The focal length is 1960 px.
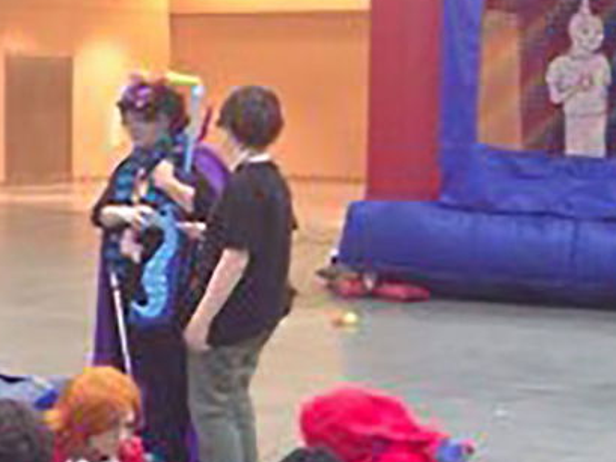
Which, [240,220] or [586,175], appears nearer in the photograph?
[240,220]

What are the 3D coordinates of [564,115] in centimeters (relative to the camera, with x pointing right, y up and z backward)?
(180, 82, -1373)

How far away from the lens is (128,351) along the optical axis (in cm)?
746

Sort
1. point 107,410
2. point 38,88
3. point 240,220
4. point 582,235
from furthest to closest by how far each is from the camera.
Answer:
point 38,88
point 582,235
point 240,220
point 107,410

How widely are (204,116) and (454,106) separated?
21.0ft

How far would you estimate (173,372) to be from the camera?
7.44m

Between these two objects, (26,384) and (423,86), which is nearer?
(26,384)

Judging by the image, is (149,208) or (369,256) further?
(369,256)

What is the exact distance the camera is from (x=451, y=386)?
1005cm

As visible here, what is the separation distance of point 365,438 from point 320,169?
25.5 meters

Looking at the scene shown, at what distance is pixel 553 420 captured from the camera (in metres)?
8.98

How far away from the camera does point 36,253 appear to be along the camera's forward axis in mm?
17329

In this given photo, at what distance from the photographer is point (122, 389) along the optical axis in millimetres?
5354

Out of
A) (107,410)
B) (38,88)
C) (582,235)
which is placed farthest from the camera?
(38,88)

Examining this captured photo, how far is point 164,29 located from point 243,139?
80.7ft

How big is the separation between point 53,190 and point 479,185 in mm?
14132

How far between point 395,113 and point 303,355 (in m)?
3.68

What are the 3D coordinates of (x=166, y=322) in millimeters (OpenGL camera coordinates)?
(-530, -345, -7357)

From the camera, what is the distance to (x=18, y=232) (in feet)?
64.8

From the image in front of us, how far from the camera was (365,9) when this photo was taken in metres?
29.2

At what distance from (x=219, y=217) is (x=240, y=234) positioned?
10cm

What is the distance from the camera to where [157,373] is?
7.43 metres

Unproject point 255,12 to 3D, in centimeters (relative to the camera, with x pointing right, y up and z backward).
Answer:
(-81, 337, -3054)
